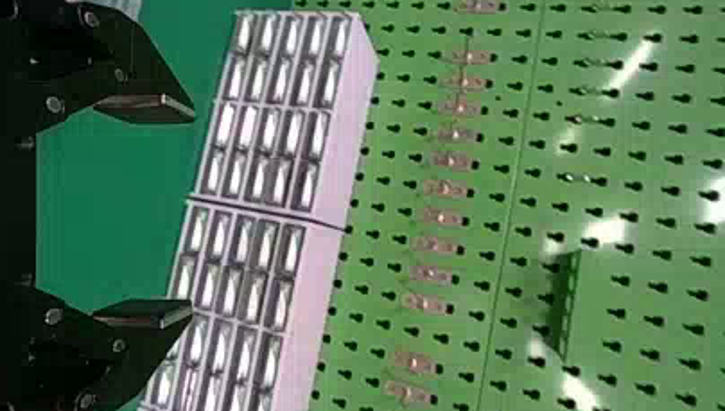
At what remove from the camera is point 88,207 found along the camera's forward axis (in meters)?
0.468

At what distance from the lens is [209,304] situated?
0.584 metres

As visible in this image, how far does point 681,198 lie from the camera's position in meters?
0.589

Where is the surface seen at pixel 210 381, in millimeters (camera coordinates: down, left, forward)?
(262, 225, 567)

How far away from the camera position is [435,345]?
644mm

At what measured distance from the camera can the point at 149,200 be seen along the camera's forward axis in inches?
21.92

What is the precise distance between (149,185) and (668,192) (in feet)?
2.598

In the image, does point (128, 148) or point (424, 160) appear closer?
point (128, 148)

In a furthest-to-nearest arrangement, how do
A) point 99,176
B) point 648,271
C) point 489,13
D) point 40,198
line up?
point 489,13
point 648,271
point 99,176
point 40,198

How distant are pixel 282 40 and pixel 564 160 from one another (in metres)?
0.502

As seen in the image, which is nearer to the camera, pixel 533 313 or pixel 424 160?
pixel 533 313

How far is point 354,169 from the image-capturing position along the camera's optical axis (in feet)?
2.353

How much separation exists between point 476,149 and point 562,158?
0.456ft

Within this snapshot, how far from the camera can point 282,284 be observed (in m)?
0.554

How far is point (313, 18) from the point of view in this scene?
626 millimetres

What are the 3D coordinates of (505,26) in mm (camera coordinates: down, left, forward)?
(-324, -258, 702)

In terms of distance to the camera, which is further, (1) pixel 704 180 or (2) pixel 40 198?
(1) pixel 704 180

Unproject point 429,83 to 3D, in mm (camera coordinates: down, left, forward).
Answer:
(-231, -127, 739)

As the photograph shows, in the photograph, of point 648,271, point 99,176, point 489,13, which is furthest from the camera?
point 489,13

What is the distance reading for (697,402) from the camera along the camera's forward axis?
0.543 meters

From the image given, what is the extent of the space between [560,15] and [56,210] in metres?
0.811

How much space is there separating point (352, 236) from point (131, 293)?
0.359m

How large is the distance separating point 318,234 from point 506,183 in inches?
12.90
